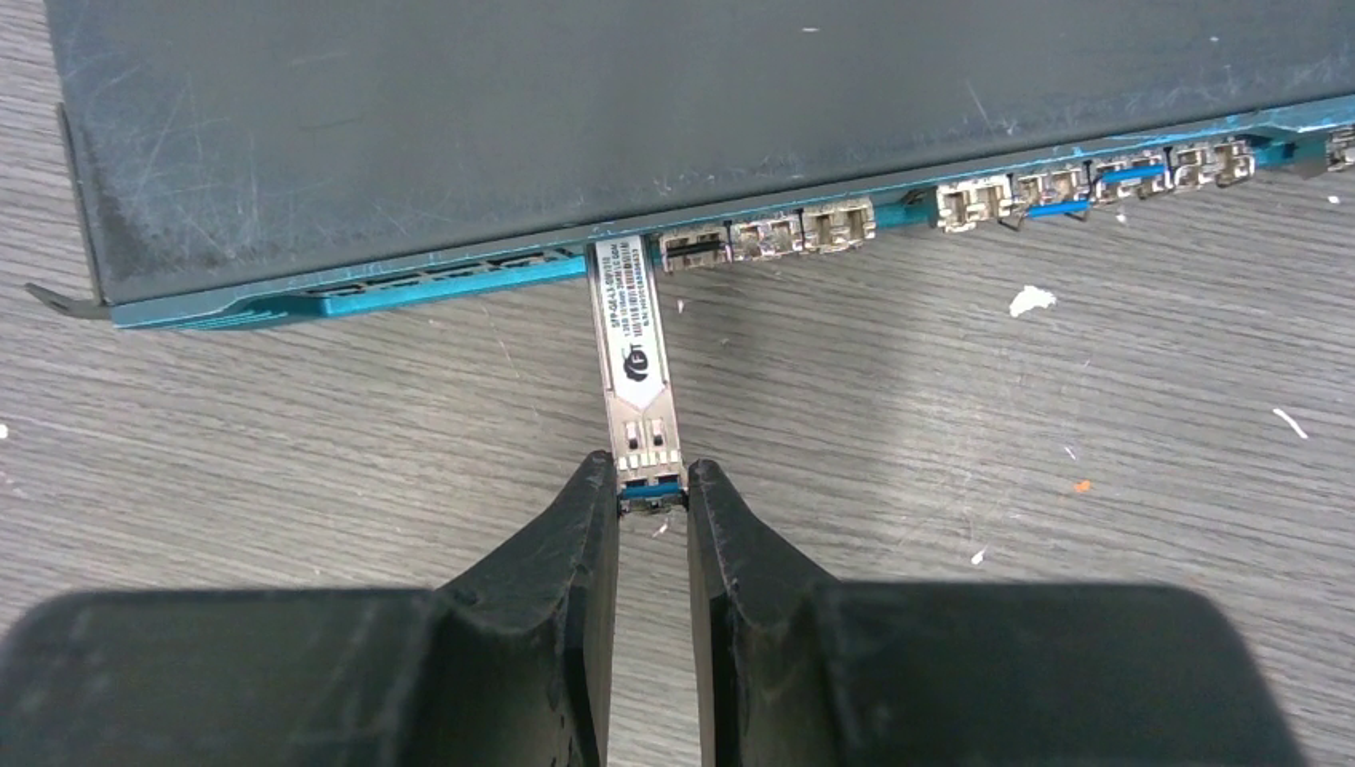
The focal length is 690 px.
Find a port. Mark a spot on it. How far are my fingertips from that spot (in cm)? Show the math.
Where the fingertips would meet: at (654, 476), depth: about 14.9 cm
Port: at (694, 246), depth: about 13.6 cm
Ahead = object depth - fingertip depth = 13.6 - 14.9 = -1.3 cm
Right of the fingertips: about 0.8 cm
Down from the fingertips: about -4.7 cm
Total distance = sqrt(ahead^2 + right^2 + down^2) = sqrt((-1.3)^2 + 0.8^2 + (-4.7)^2) = 4.9 cm
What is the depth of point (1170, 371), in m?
0.161
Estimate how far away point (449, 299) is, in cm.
17.6
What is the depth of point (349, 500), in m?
0.183
